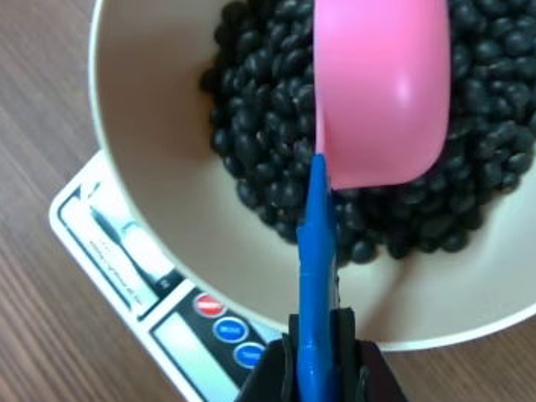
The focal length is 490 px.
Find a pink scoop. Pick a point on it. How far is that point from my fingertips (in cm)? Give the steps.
Where the fingertips would meet: pixel (325, 366), depth ≈ 9.5 cm
Pink scoop: pixel (383, 65), depth ≈ 12.7 cm
Forward = object depth − fingertip depth = 12.7 − 9.5 = 3.2 cm
Right of the fingertips ≈ 1.5 cm
Down from the fingertips ≈ -6.6 cm
Distance = √(forward² + right² + down²) = √(3.2² + 1.5² + (-6.6)²) = 7.5 cm
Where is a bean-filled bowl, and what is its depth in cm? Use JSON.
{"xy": [474, 241], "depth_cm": 17.9}
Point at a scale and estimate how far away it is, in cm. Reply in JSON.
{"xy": [204, 343], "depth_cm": 21.8}
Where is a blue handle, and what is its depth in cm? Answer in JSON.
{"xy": [316, 232], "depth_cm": 9.4}
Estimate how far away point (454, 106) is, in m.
0.18
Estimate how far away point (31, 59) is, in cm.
26.2
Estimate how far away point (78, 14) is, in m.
0.26
